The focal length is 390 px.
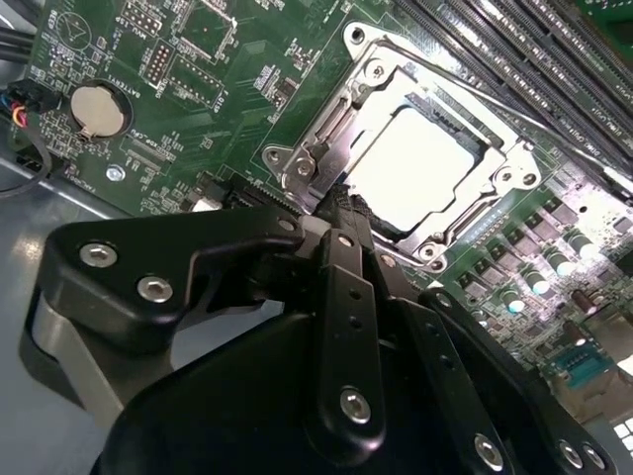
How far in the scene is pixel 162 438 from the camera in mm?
52

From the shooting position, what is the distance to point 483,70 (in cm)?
14.3

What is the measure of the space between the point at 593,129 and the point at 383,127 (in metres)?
0.084

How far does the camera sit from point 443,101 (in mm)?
148

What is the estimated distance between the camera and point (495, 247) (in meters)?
0.185

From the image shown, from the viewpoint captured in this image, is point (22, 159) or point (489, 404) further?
point (22, 159)

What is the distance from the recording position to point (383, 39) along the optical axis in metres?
0.138

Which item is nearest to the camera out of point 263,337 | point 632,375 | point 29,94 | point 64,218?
point 263,337

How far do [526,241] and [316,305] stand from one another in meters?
0.128

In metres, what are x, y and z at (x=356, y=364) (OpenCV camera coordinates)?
(0.008, 0.023, 0.071)

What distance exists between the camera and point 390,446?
0.065 metres

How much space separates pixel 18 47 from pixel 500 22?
0.183 m

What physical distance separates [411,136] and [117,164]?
0.406 ft

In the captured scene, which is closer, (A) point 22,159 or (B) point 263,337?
(B) point 263,337

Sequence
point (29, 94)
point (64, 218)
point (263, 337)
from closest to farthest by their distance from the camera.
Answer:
point (263, 337), point (29, 94), point (64, 218)

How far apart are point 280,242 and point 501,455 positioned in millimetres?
66

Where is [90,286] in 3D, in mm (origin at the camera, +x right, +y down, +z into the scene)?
(-37, 8, 65)

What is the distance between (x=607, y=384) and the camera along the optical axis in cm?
20.5

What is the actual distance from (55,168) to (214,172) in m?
0.067

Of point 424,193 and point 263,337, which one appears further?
point 424,193

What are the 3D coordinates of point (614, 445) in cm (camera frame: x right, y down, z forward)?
(14.8, 10.4, 19.2)

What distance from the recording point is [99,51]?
145mm

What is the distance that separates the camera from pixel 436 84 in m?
0.145
